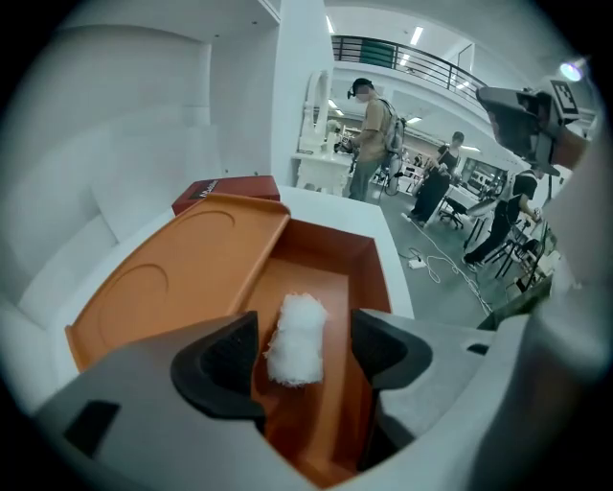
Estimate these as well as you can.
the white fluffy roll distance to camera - 9.4 cm
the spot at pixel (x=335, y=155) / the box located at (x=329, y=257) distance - 130.1 cm
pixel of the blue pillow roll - no blue pillow roll in this image
